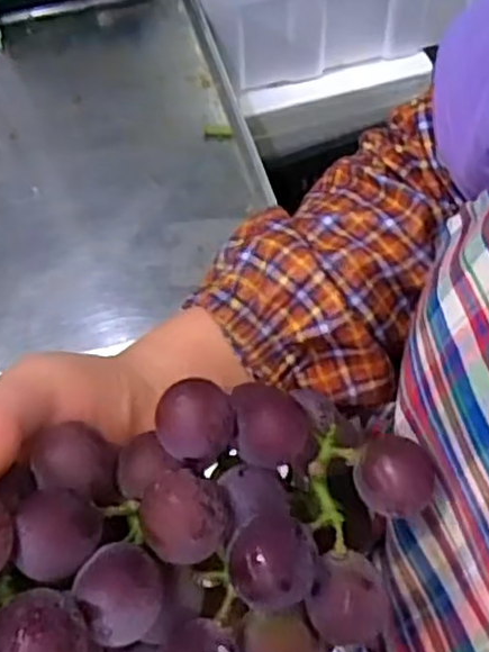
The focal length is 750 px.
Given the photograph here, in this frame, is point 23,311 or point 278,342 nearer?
point 278,342

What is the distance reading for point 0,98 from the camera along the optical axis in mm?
667

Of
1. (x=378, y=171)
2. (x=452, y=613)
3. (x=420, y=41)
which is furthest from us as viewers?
(x=420, y=41)

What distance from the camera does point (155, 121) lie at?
0.645 metres

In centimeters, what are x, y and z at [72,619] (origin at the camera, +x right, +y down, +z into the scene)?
(-4.2, 7.0, 19.9)

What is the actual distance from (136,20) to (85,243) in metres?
0.290

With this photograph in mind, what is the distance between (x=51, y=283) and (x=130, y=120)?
174 millimetres

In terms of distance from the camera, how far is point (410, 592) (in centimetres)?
26.4

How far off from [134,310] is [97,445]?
32.5 centimetres

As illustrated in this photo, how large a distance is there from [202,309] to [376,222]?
0.282 feet

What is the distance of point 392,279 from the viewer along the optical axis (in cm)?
33.0

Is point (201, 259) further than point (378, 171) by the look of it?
Yes

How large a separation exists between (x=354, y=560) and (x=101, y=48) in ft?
2.018

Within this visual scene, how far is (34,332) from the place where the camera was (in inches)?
21.70

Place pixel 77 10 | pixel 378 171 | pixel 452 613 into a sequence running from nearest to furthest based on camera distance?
pixel 452 613 → pixel 378 171 → pixel 77 10

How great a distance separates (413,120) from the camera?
342 millimetres

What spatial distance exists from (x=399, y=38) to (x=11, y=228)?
528 mm

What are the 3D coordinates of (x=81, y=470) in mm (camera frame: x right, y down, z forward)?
(-47, 41, 230)

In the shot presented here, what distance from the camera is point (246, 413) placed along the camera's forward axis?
0.237 metres

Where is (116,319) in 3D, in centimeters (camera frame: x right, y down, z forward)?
(-9.2, -0.6, 55.3)

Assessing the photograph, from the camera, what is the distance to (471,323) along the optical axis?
21.0 cm

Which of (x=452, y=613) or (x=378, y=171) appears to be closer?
(x=452, y=613)

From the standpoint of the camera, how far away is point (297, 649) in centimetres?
23.0
